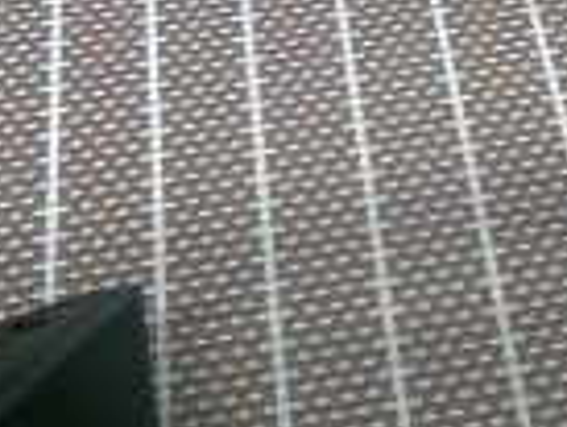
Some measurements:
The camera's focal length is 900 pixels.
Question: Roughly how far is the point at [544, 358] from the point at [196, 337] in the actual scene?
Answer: 39 mm.

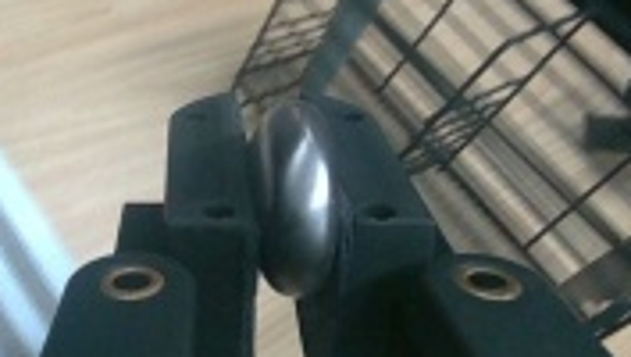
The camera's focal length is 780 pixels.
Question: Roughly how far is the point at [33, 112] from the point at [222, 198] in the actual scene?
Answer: 316 mm.

